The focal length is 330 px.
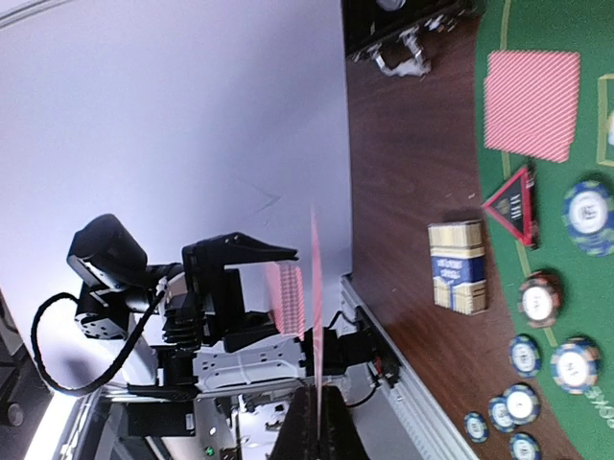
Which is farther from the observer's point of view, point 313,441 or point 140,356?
point 140,356

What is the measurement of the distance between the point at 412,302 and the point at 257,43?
55.2cm

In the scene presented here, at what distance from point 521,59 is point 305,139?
0.498m

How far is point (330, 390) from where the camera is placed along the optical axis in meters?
0.086

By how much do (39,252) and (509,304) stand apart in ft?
3.062

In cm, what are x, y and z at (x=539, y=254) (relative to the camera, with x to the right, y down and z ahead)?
(17.7, 2.1, 21.0)

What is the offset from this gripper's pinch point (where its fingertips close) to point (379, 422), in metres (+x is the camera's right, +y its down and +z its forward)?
(0.145, 0.366, 0.516)

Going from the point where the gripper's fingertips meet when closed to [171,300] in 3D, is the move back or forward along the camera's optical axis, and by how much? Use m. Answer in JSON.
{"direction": "forward", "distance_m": 0.147}

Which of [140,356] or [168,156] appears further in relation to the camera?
[168,156]

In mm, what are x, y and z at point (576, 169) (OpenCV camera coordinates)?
(178, -39, 166)

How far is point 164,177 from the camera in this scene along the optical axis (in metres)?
0.627

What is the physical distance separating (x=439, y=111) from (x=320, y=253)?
484 mm

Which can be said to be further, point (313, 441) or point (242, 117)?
point (242, 117)

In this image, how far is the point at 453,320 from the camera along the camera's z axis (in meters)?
0.342

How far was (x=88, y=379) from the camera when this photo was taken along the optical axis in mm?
736

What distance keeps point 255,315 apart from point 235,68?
48.8 centimetres

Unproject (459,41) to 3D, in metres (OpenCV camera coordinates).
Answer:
(0.144, -0.182, 0.259)

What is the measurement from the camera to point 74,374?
0.722m

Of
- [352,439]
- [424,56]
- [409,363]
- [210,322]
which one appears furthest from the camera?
[409,363]

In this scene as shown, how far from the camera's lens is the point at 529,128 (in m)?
0.202

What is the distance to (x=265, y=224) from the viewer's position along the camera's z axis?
2.303 ft

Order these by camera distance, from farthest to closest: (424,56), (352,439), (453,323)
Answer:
1. (453,323)
2. (424,56)
3. (352,439)

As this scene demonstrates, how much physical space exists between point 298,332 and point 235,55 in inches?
21.58

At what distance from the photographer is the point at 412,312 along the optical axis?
0.445 metres

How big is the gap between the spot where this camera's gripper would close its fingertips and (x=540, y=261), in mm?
214

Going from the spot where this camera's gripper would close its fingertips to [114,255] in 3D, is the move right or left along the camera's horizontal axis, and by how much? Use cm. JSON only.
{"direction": "left", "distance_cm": 18.3}

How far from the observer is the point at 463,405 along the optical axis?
0.319m
